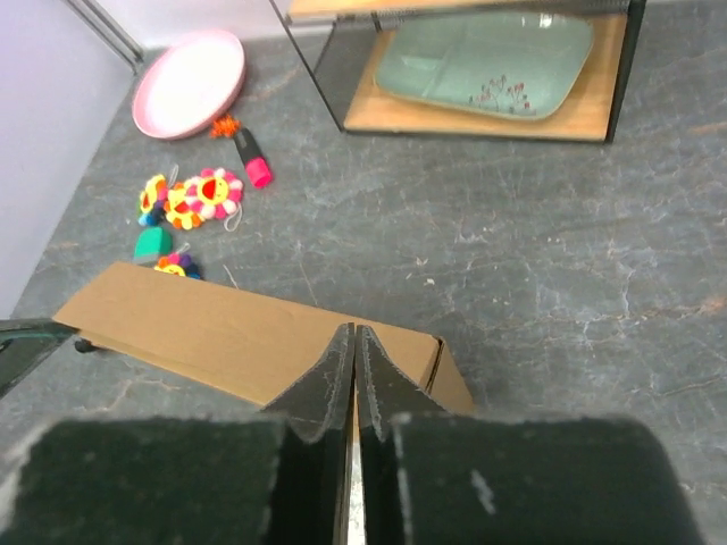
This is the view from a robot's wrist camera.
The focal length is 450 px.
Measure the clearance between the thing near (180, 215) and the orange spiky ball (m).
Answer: 0.085
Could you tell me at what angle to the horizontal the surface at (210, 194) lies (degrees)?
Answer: 25
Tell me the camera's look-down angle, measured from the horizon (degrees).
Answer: 60
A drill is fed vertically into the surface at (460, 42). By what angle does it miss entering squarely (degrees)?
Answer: 9
